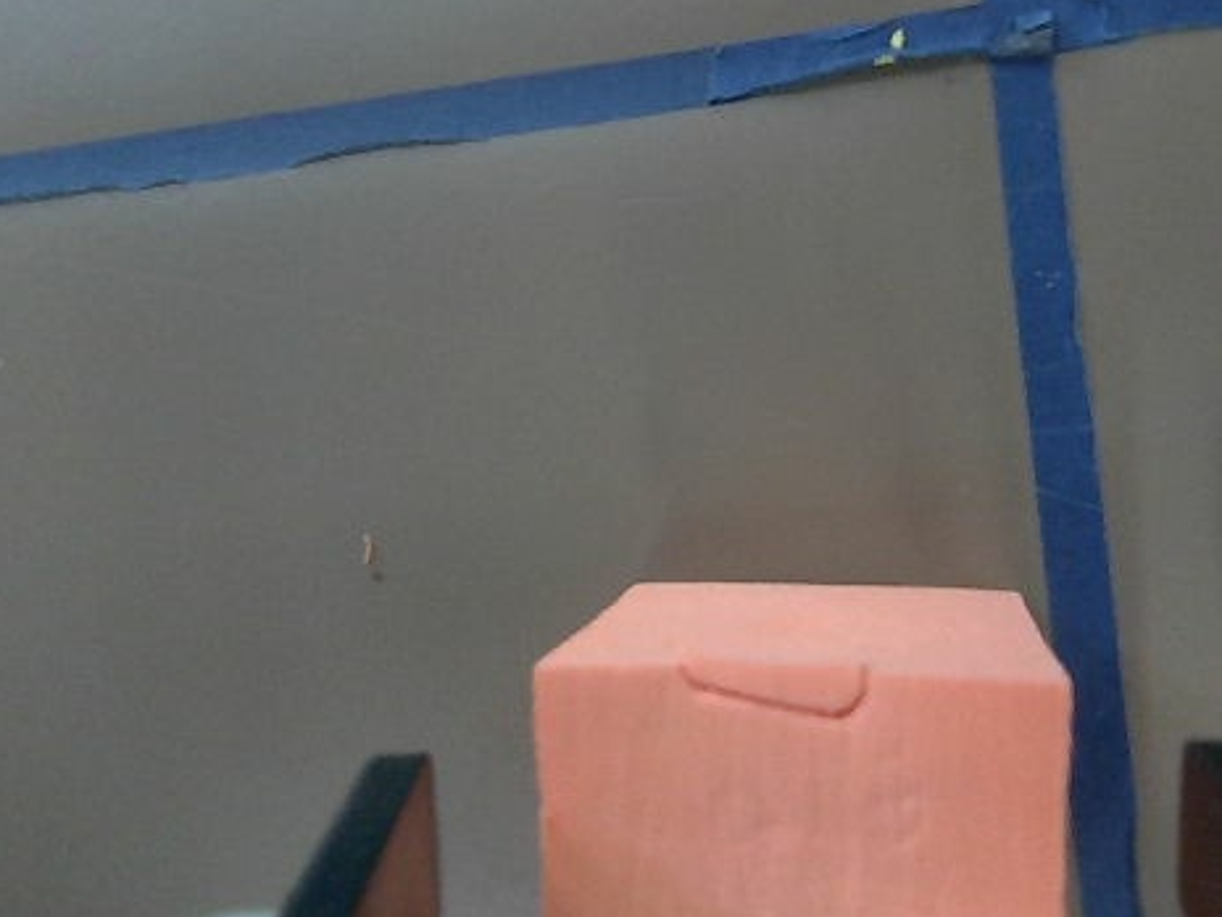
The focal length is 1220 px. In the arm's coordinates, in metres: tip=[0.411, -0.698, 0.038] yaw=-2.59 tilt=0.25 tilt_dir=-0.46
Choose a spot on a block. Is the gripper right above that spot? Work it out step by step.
Block: pixel (804, 797)
Where the gripper would land: (799, 776)
Error right in the image ≈ 0.002 m
Error up in the image ≈ 0.003 m
Image right, in the arm's axes = (cos(yaw), sin(yaw)) = (cos(-2.59), sin(-2.59)) = (-0.852, -0.524)
Image up, in the arm's axes = (-sin(yaw), cos(yaw)) = (0.524, -0.852)
Move = error right × image right + error up × image up = 0.002 × (-0.852, -0.524) + 0.003 × (0.524, -0.852) = (0.000, -0.004) m
Target = tip + move = (0.411, -0.698) + (0.000, -0.004) = (0.411, -0.702) m
Distance to move = √(0.000² + (-0.004)²) = 0.004 m
Lined up (within 0.02 m)? 0.004 < 0.02, so yes
